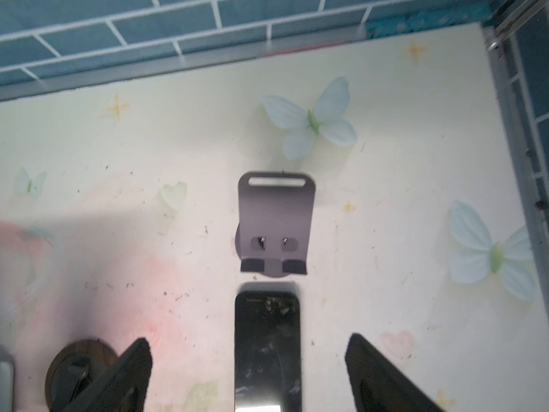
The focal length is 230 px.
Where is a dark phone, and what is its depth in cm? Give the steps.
Location: (268, 335)
Opposite edges: (234, 351), (300, 351)
Apparent span = 300 - 234 = 66 px
Physical span ≈ 7.1 cm
Depth = focal length * physical span / apparent span = 230 * 7.1 / 66 = 24.7 cm
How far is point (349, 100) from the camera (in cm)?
28.7
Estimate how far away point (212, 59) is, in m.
0.312
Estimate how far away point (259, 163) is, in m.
0.287
